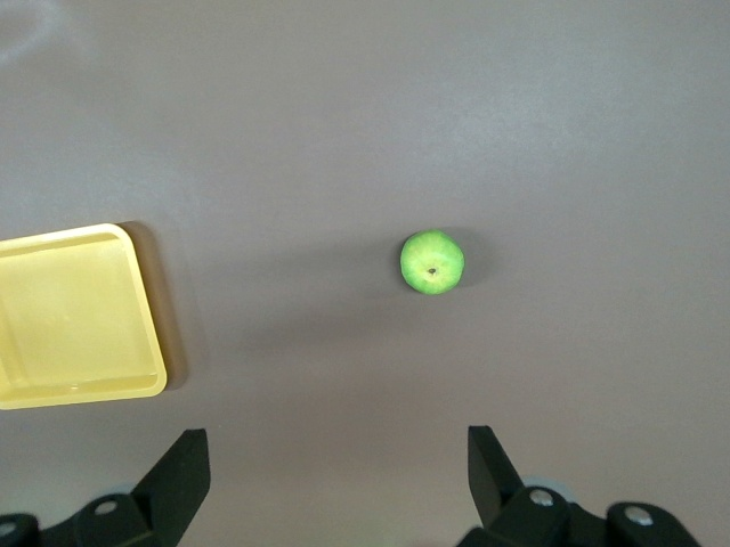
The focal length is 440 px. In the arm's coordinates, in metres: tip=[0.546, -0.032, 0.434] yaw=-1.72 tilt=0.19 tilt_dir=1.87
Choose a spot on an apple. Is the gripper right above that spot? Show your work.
Apple: at (431, 259)
Going straight down, the gripper lands at: (409, 263)
Error right in the image ~ 0.025 m
Error up in the image ~ 0.007 m
Image right, in the arm's axes = (cos(yaw), sin(yaw)) = (cos(-1.72), sin(-1.72)) = (-0.149, -0.989)
Image up, in the arm's axes = (-sin(yaw), cos(yaw)) = (0.989, -0.149)
Move = error right * image right + error up * image up = 0.025 * (-0.149, -0.989) + 0.007 * (0.989, -0.149) = (0.003, -0.026) m
Target = tip + move = (0.546, -0.032) + (0.003, -0.026) = (0.549, -0.058) m
Length of the move = sqrt(0.003**2 + (-0.026)**2) = 0.026 m
Lined up (within 0.02 m)? 0.026 >= 0.02, so no
